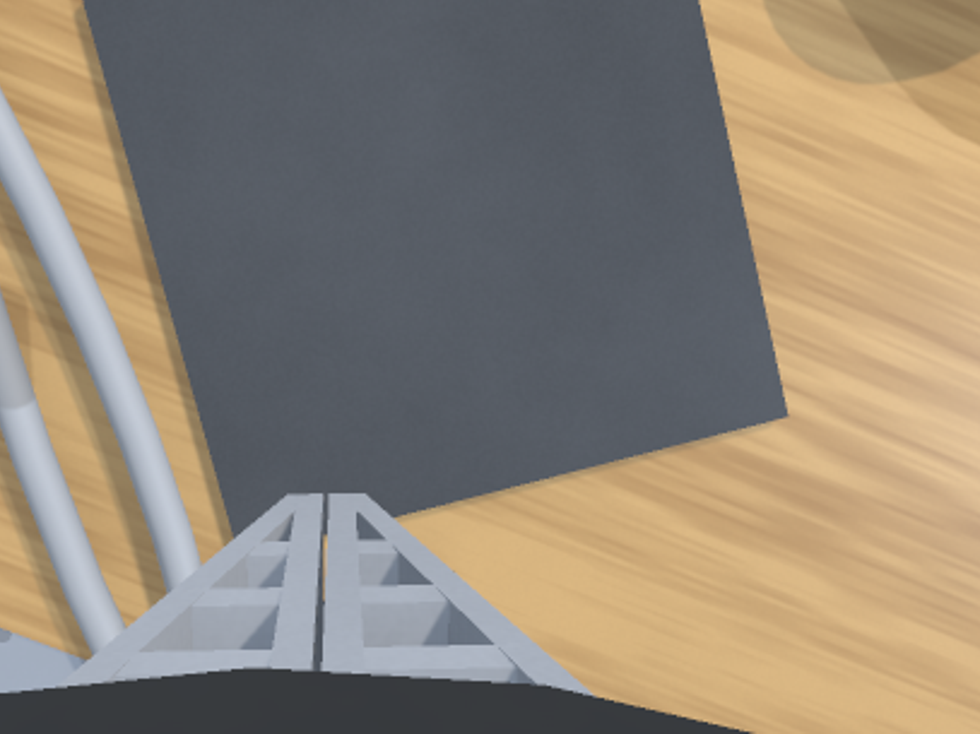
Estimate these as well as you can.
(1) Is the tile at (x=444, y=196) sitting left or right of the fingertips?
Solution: right
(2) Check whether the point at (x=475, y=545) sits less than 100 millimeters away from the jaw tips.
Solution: Yes.
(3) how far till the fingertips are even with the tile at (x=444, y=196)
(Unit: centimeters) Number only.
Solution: 5.1
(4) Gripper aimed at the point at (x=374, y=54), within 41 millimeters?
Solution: No.
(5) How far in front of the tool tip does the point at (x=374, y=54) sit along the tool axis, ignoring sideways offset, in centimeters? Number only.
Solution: 5.1
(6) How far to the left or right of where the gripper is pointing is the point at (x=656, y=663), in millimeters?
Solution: right by 59
